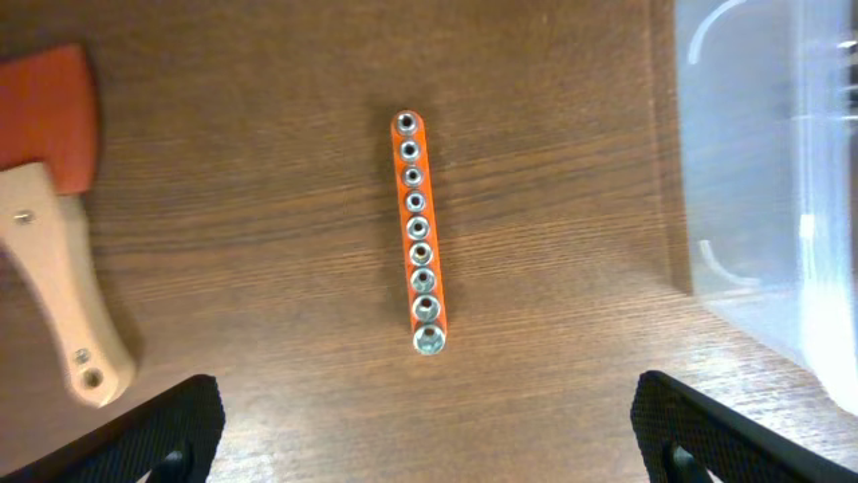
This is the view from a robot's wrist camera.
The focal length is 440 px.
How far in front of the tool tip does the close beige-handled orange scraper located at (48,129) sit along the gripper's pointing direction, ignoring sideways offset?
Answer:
I'd say 14.6 cm.
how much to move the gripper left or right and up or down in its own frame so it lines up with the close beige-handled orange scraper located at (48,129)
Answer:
It's 18.9 cm left and 2.8 cm up in the gripper's frame.
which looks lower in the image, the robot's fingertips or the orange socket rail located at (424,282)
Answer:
The robot's fingertips are lower in the image.
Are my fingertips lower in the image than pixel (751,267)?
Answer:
Yes.
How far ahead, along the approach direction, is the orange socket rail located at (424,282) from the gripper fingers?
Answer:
Around 11.6 cm to go.
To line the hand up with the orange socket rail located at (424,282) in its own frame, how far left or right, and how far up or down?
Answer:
The in-plane displacement from the gripper axis to the orange socket rail located at (424,282) amounts to 0.2 cm left and 4.2 cm down.
